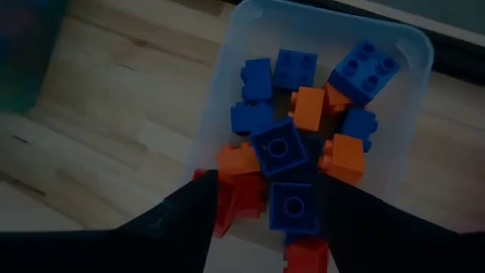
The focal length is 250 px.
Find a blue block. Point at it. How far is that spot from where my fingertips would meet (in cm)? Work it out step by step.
Where the fingertips would meet: pixel (269, 180), depth ≈ 10.9 cm
Blue block: pixel (361, 75), depth ≈ 16.1 cm
Forward = object depth − fingertip depth = 16.1 − 10.9 = 5.2 cm
Right of the fingertips ≈ 6.6 cm
Down from the fingertips ≈ -6.0 cm
Straight-line distance = √(forward² + right² + down²) = √(5.2² + 6.6² + (-6.0)²) = 10.3 cm
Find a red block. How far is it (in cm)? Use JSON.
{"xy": [307, 252], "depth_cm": 15.5}
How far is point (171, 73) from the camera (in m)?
0.23
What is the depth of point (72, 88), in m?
0.25
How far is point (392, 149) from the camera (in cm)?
20.4
